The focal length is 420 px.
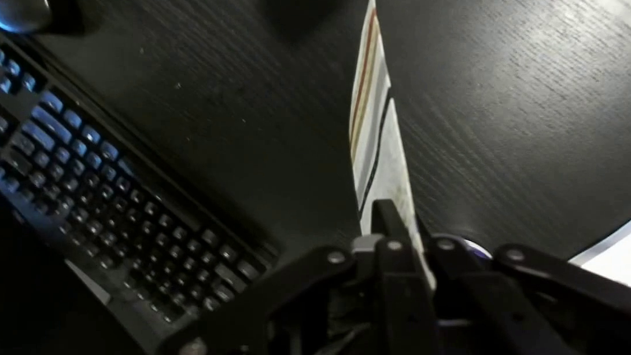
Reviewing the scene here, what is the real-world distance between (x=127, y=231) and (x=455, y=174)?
0.34m

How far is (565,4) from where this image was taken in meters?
0.34

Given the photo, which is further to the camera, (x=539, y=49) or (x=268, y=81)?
(x=268, y=81)

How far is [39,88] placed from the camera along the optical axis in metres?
0.44

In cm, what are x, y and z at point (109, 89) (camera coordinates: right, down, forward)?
(-21.4, -9.1, 44.7)

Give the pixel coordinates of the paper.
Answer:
(373, 123)

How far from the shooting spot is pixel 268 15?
39.4 centimetres

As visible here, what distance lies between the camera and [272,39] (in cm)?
39.9

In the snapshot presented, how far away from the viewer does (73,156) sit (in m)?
0.45

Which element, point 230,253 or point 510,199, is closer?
point 510,199

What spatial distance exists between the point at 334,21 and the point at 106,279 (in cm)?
37.8

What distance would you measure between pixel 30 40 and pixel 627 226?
23.86 inches

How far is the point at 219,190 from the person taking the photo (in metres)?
0.45

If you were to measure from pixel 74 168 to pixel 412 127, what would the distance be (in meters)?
0.35

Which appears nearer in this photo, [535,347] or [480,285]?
[535,347]

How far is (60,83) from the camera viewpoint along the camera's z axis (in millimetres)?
438

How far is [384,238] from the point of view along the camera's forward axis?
0.439 ft

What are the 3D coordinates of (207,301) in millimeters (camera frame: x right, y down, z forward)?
(-115, 132, 449)
